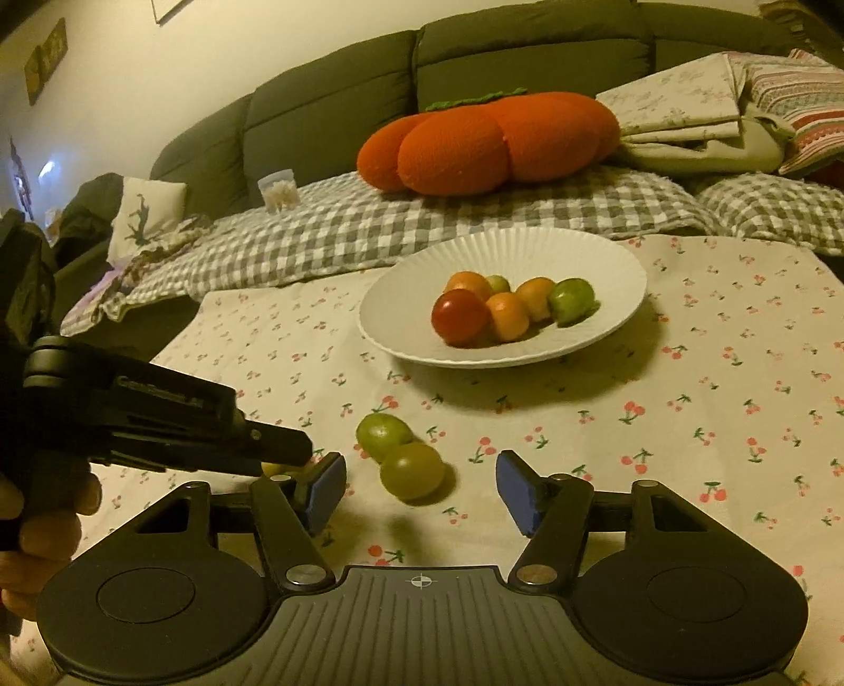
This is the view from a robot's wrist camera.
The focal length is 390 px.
- With y measured upward from the image's bottom edge, is the y of the green fruit at x=379, y=432 greater than the y of the orange fruit at x=511, y=320?
- No
- Which would leave more of the scene visible when the robot holds it up to its camera, the orange pumpkin cushion at x=543, y=136 or the orange fruit at x=511, y=320?
- The orange fruit
- If the orange fruit at x=511, y=320 started tipping sideways toward the green fruit at x=379, y=432, which side of the orange fruit at x=511, y=320, left or right as the camera sees it, would need a brace?
- Left
